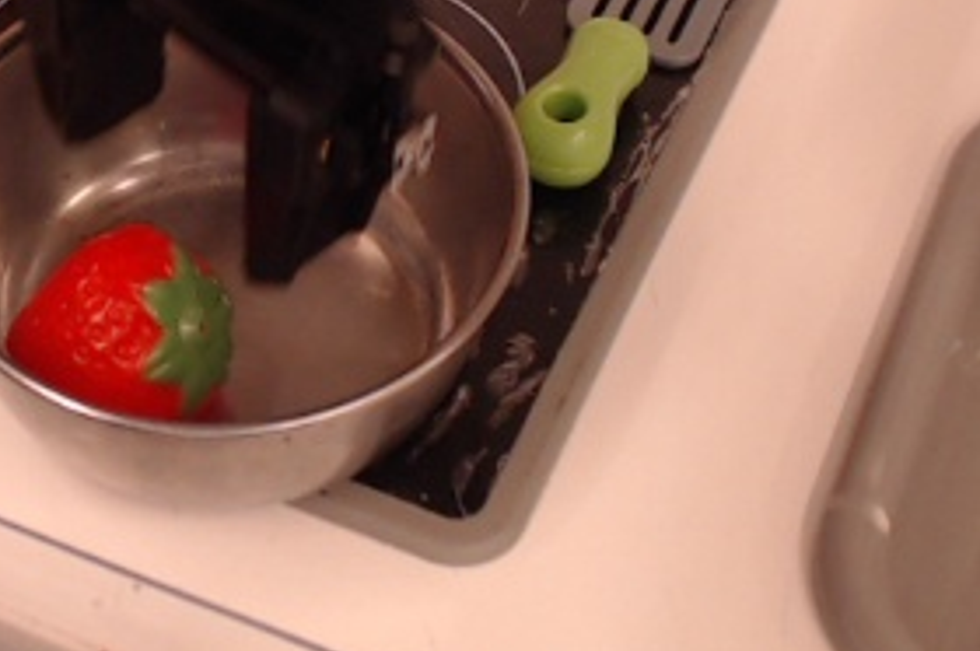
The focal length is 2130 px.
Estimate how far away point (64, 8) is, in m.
0.399
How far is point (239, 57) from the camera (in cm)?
37.7
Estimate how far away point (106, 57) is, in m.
0.416
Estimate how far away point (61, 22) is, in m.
0.400
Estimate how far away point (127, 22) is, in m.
0.415
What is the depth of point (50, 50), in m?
0.408
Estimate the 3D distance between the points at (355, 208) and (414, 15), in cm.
5.7
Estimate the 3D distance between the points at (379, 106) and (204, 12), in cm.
4.2
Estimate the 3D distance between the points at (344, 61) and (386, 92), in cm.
1.1
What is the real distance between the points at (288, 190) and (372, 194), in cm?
2.9
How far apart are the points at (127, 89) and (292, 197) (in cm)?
7.0
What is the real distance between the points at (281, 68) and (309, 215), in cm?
2.6
